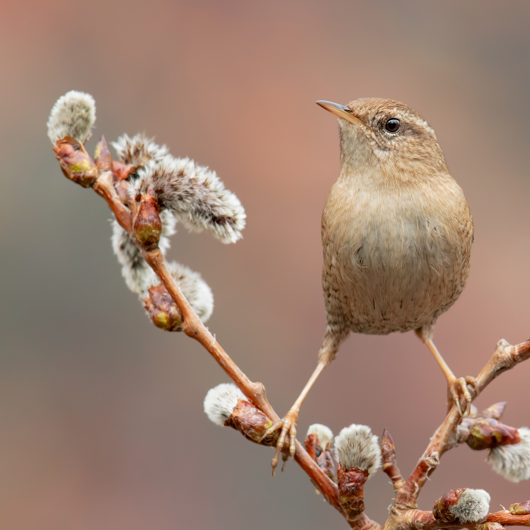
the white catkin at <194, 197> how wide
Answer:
0.014 m
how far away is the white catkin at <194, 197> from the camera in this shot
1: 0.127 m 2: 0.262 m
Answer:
2
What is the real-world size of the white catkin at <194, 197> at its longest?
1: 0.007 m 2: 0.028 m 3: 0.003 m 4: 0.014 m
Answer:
2
